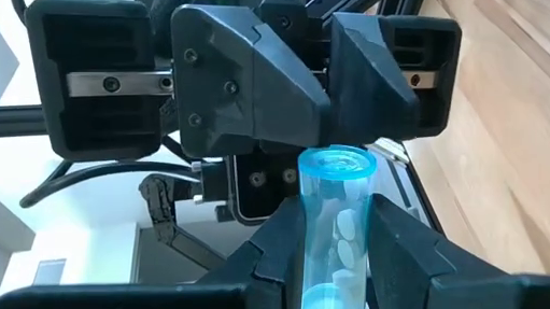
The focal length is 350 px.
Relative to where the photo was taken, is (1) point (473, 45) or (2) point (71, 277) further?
(2) point (71, 277)

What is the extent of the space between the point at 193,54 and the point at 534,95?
269mm

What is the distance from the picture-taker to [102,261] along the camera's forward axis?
3519 mm

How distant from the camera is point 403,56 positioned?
13.9cm

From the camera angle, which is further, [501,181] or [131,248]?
[131,248]

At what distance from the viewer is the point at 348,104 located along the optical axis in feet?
0.377

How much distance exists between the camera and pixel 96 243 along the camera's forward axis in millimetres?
3626

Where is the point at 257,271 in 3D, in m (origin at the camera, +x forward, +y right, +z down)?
(0.062, -0.003, 0.021)

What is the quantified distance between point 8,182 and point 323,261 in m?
3.844

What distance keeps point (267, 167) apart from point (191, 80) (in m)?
0.057

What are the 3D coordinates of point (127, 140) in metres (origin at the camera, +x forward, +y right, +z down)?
(0.140, -0.057, -0.005)

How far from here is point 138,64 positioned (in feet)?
0.446

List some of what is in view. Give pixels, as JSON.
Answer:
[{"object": "see-through light blue bottle", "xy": [335, 238]}]

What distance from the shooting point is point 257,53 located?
0.334 ft

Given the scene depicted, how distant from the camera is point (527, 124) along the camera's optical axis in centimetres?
26.4

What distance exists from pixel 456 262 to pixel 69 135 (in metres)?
0.131

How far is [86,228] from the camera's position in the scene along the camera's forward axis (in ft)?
12.223

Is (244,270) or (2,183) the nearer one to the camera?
(244,270)
